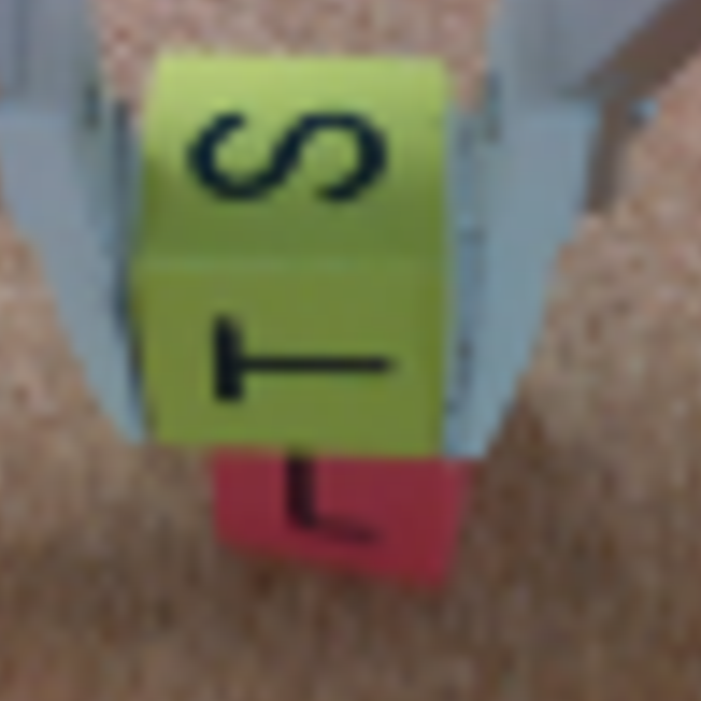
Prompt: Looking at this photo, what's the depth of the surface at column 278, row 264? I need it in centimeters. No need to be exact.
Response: Estimated at 17 cm.

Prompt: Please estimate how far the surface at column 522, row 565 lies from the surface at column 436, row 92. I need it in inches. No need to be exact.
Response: 3 in or so.

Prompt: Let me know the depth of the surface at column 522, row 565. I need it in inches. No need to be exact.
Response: Approximately 8 in.

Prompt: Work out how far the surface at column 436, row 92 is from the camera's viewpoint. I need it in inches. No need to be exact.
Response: The camera is 7 in from the surface at column 436, row 92.

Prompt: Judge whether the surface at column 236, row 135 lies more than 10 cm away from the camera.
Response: Yes

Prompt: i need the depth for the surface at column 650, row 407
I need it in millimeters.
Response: That's 233 mm.

